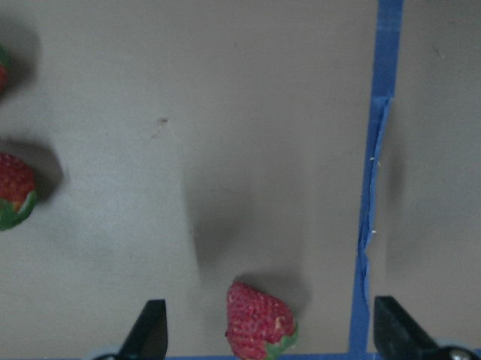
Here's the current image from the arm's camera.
hand lateral shift for the strawberry at (261, 324) - 0.4cm to the left
